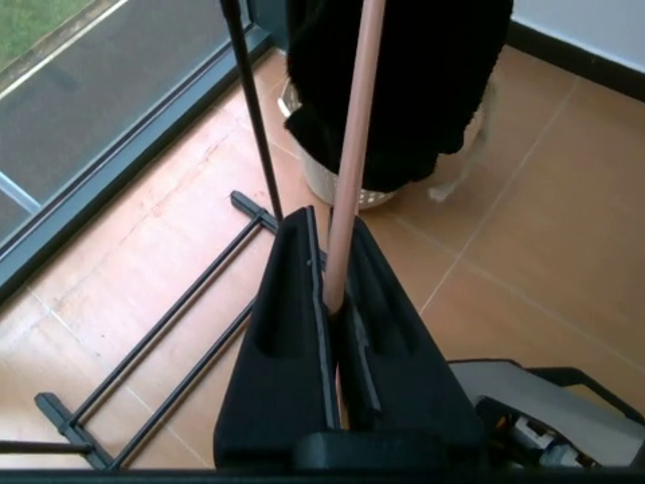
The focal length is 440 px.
In this image, the depth of the point at [46, 67] is roughly 103 cm.
Along the camera's viewing axis, the point at [175, 425] is 106 cm out.
The z-distance from the camera to the point at [515, 183] is 135 cm.
A string stretched from the point at [515, 183] to the point at [175, 425] would measure 116 cm.
The depth at the point at [599, 73] is 146 cm.
From the point at [176, 176] to the point at [599, 73] it is 139 cm.
Seen from the camera, the point at [71, 234] lies at a depth of 128 cm.
